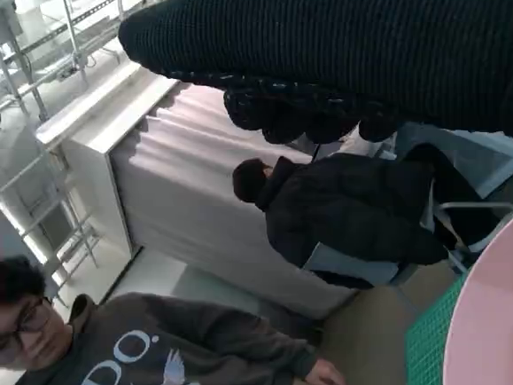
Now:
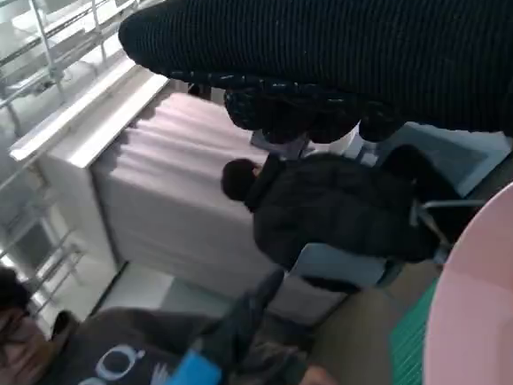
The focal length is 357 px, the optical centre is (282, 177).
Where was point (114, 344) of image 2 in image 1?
[130, 328]
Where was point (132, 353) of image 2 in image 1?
[147, 338]
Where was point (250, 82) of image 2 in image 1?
on the gripper
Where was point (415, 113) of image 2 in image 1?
on the gripper
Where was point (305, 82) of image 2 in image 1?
on the gripper
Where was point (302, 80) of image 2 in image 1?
on the gripper
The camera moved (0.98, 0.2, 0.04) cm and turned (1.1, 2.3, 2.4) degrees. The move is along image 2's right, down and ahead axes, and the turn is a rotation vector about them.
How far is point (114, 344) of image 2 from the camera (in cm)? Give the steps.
Same point in image 1: (130, 328)
Lens distortion: small
Corrected for the turn = (130, 328) rotated by (-1.1, -2.3, -2.4) degrees = (118, 346)
Parallax in x = 118 - 114 = 4 px, too small to triangulate
Depth ≈ 68.7 cm
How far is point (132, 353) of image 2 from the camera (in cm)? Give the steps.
Same point in image 1: (147, 338)
Lens distortion: small
Corrected for the turn = (147, 338) rotated by (-1.1, -2.3, -2.4) degrees = (136, 355)
Parallax in x = 136 - 132 = 4 px, too small to triangulate
Depth ≈ 67.5 cm
